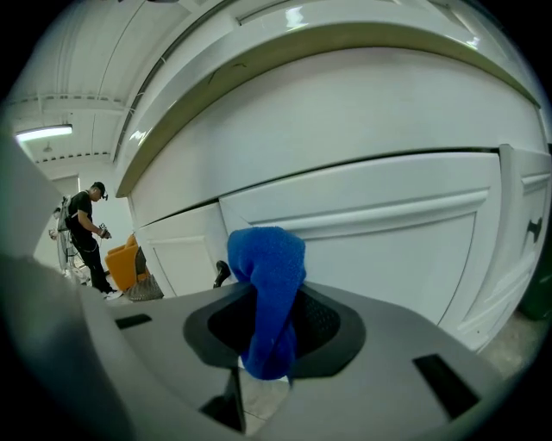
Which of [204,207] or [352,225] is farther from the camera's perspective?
[204,207]

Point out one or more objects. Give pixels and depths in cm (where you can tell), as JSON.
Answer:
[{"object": "person", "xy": [84, 232]}, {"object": "cloth", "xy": [272, 292], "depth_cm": 8.0}, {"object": "orange seat", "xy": [125, 262]}, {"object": "door panel", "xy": [372, 241], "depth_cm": 8.8}]

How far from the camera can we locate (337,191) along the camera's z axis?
8.7 centimetres

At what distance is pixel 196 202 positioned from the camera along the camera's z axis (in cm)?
13.4

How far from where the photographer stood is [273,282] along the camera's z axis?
8.2 centimetres

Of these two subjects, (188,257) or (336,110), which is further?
(188,257)

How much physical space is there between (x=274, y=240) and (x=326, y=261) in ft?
0.162

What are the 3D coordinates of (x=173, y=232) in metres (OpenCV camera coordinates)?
(-0.159, 0.023, 0.167)

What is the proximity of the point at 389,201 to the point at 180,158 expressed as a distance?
0.691 feet

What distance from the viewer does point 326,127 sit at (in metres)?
0.077

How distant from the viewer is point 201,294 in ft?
0.218

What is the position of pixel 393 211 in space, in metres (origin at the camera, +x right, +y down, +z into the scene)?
(0.085, -0.005, 0.076)

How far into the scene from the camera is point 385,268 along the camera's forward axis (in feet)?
0.290

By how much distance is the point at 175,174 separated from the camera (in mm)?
135

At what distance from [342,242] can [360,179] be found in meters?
0.049

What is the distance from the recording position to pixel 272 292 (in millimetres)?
80

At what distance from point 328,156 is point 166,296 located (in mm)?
488

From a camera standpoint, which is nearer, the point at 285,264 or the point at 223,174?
the point at 285,264
